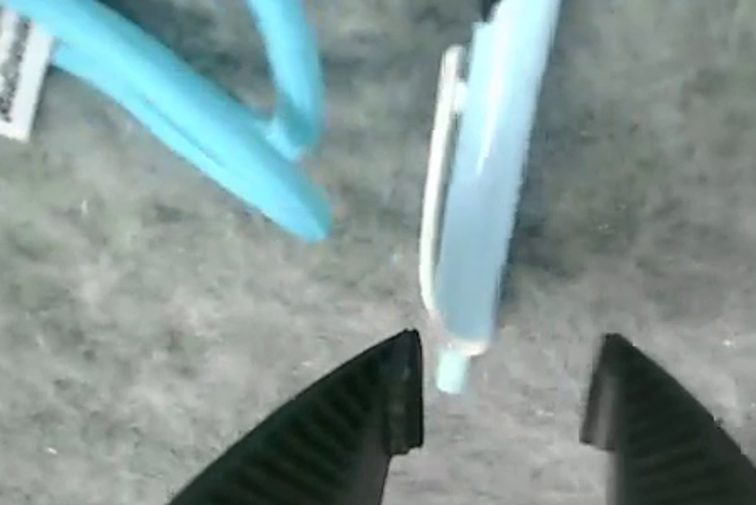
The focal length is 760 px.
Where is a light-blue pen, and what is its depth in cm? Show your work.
Position in the image: (498, 88)
Edge pixels: (438, 94), (533, 115)
Size in the image = √((533 − 438)² + (115 − 94)²) = 97 px
Real size ≈ 1.5 cm
Distance = focal length × real size / size in the image = 760 × 1.5 / 97 = 11.8 cm
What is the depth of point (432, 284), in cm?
13.1
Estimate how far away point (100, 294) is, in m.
0.135
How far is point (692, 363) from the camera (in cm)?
14.0
